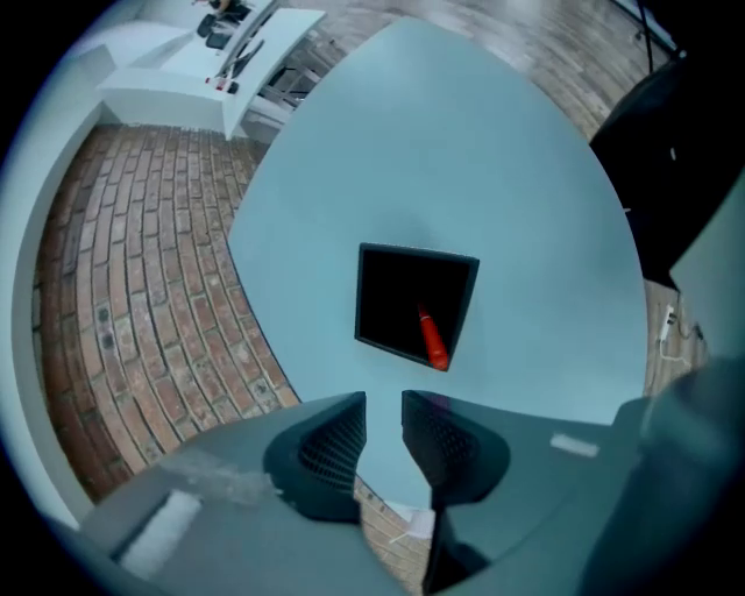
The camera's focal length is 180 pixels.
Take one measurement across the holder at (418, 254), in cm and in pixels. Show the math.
Real size ≈ 7.6 cm
Opposite edges: (356, 292), (465, 315)
Size in the image = √((465 − 356)² + (315 − 292)²) = 111 px
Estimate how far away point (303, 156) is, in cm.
24.9
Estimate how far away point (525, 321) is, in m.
0.164
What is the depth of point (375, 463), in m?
0.389
